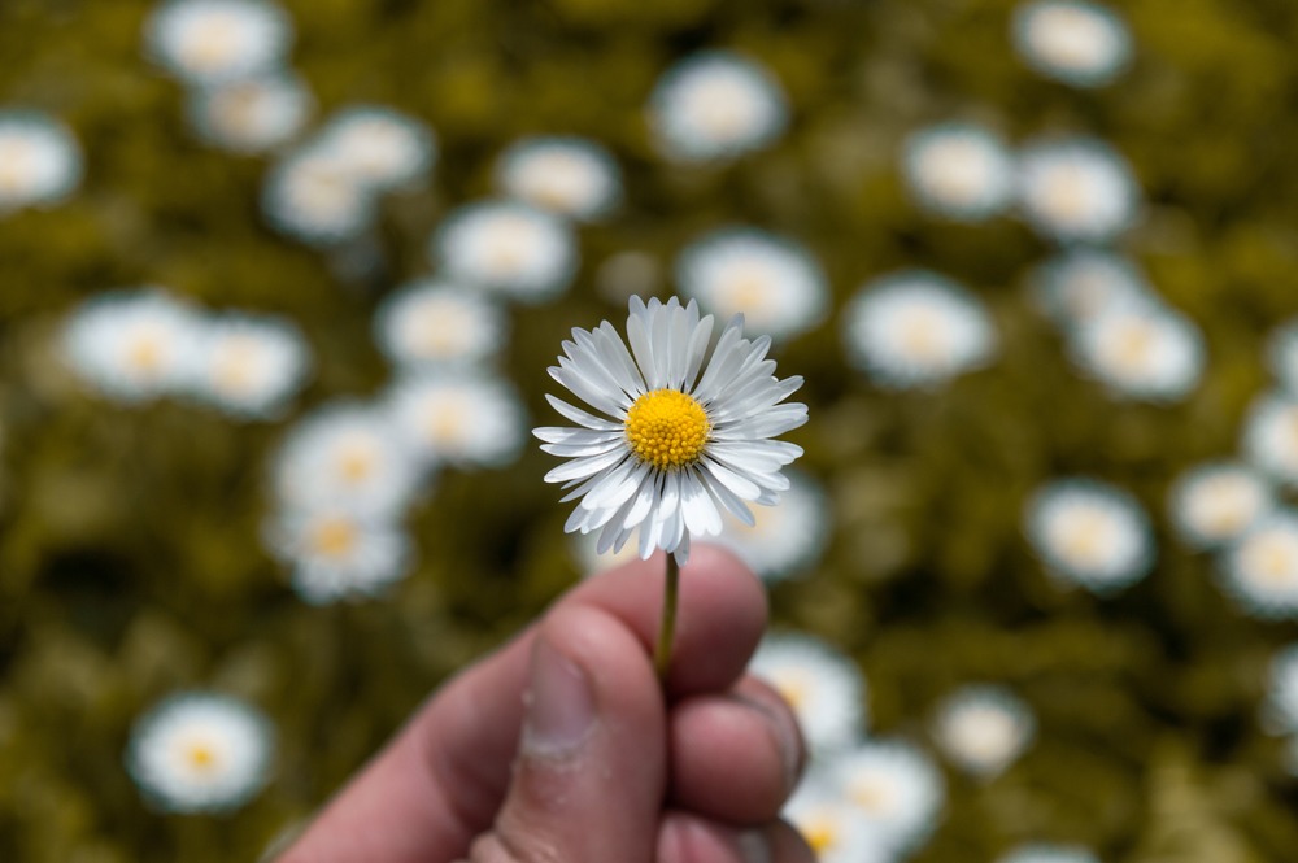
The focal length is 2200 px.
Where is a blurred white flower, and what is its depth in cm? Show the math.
Position in the image: (754, 280)
Edges: (679, 256), (828, 304)
Apparent size = sqrt((828 - 679)^2 + (304 - 256)^2) = 157 px
True size ≈ 2.7 cm
Distance from the camera = focal length * true size / apparent size = 2200 * 2.7 / 157 = 37.8 cm
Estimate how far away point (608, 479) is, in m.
0.186
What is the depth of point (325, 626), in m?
0.325
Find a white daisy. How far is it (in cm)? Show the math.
Position in the image: (669, 427)
Edges: (565, 528), (770, 344)
Apparent size = sqrt((770 - 565)^2 + (528 - 344)^2) = 275 px
True size ≈ 2.4 cm
Distance from the camera = focal length * true size / apparent size = 2200 * 2.4 / 275 = 19.2 cm
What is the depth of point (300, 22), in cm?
43.0
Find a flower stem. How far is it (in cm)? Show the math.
Position in the image: (667, 619)
Edges: (661, 680), (674, 554)
Apparent size = sqrt((674 - 661)^2 + (680 - 554)^2) = 127 px
True size ≈ 1.2 cm
Distance from the camera = focal length * true size / apparent size = 2200 * 1.2 / 127 = 20.8 cm
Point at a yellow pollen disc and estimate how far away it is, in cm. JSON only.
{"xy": [667, 428], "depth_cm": 18.8}
